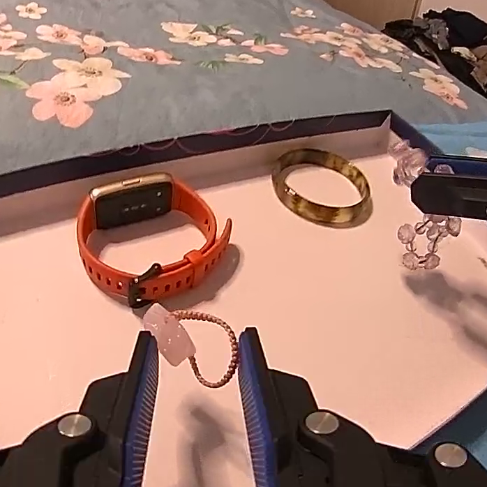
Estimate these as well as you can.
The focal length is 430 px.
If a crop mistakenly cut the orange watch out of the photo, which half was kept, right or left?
Right
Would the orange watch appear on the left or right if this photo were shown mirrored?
Right
